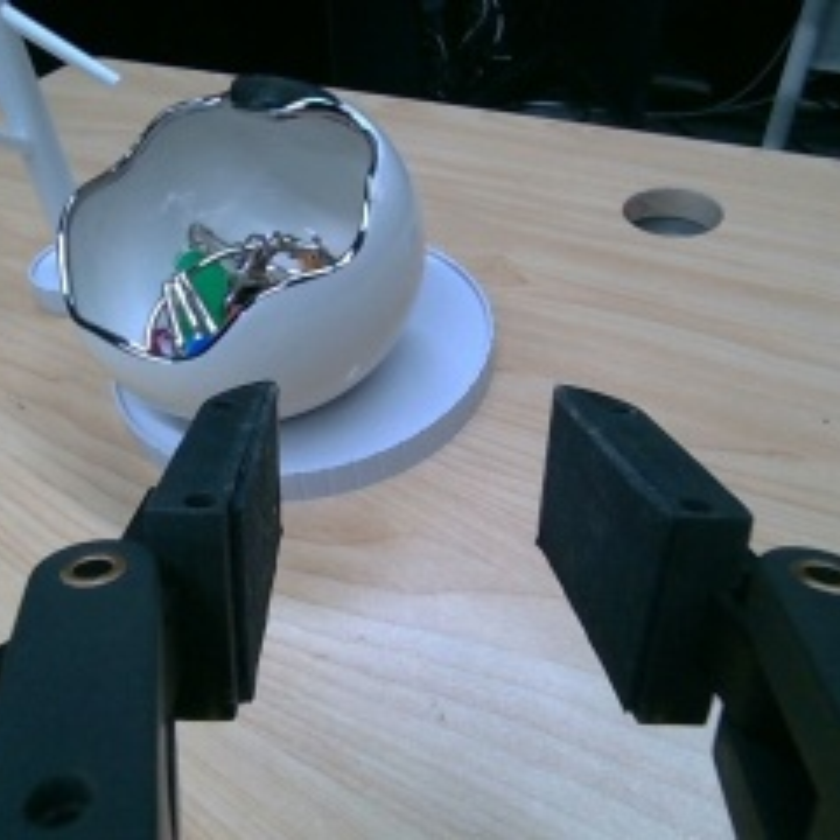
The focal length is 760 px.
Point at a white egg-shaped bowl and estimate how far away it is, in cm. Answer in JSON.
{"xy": [257, 159], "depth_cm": 32.5}
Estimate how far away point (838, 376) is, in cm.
30.3
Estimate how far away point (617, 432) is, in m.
0.09
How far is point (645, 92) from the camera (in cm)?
154.3
